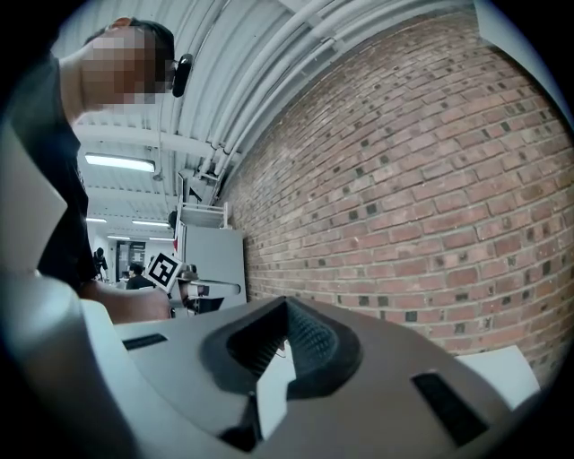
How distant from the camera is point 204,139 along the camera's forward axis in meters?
1.541

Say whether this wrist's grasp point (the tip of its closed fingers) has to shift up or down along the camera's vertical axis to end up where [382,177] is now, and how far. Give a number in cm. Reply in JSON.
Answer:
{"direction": "up", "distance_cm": 25.1}

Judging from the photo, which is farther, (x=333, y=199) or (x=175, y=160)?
(x=175, y=160)

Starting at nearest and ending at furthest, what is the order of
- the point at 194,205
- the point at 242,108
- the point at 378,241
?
the point at 378,241, the point at 242,108, the point at 194,205

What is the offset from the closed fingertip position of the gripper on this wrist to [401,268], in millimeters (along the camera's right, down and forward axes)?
(392, 81, 268)

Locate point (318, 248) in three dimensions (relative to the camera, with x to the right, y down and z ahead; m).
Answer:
(0.148, 0.096, 0.650)

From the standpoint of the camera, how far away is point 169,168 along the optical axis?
1834 millimetres

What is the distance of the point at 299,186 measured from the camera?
0.790 m

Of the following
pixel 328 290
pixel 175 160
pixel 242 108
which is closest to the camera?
pixel 328 290

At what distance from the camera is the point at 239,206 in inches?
59.57

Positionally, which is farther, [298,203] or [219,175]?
[219,175]

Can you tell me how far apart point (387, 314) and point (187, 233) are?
4.196ft

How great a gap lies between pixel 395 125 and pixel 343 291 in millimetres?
742

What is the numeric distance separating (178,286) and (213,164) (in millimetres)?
2287

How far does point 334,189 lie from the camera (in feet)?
1.982

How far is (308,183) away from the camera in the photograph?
2.399ft

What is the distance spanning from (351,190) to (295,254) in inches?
17.64

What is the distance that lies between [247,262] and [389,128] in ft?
4.568

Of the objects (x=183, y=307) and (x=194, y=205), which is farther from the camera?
(x=194, y=205)

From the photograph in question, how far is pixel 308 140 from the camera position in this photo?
2.495ft

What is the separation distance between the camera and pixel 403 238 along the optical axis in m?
0.380

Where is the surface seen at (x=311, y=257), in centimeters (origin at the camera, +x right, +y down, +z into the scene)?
(11.8, 14.6, 68.0)

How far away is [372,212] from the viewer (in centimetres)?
47.0

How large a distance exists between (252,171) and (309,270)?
1.171 meters

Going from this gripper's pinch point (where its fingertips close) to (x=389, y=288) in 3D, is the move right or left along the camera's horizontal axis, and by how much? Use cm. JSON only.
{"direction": "right", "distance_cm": 36.7}

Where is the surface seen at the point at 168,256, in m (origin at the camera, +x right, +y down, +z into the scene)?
(-0.238, 0.054, 0.212)

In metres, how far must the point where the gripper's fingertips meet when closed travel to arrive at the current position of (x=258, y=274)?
1.045
